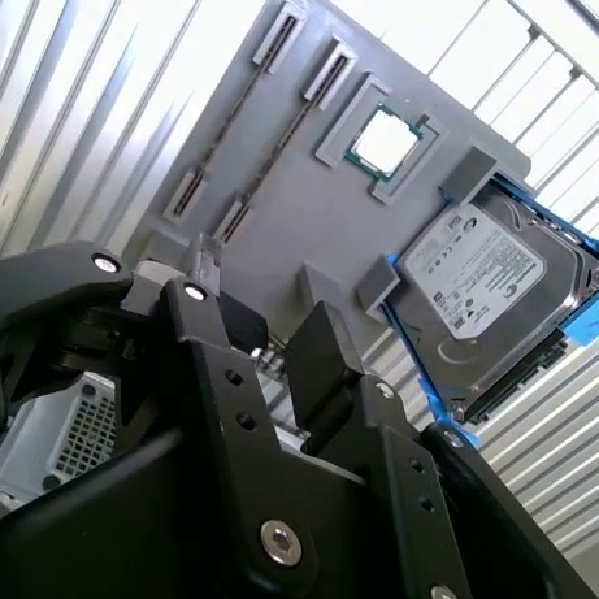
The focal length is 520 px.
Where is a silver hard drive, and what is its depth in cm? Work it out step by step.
Pixel: (494, 276)
Edge pixels: (422, 369), (554, 225)
Apparent size = sqrt((554 - 422)^2 + (369 - 225)^2) = 195 px
Real size ≈ 10.2 cm
Depth = focal length * real size / apparent size = 520 * 10.2 / 195 = 27.2 cm
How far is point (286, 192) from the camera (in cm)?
35.0
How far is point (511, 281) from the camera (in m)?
0.266
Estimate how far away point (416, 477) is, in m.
0.090
